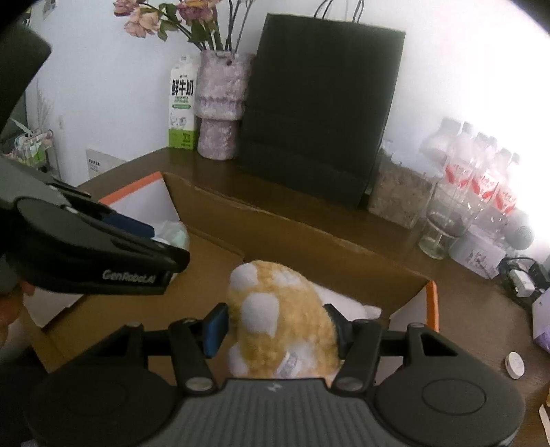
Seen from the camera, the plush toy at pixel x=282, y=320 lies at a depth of 101 mm.
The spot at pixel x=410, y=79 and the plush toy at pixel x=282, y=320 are 507 mm apart.
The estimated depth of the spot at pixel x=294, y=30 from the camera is 322 mm.
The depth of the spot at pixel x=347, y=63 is 316 mm.
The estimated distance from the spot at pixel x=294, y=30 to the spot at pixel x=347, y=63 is 117 mm.
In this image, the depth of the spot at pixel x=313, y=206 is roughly 437 mm.
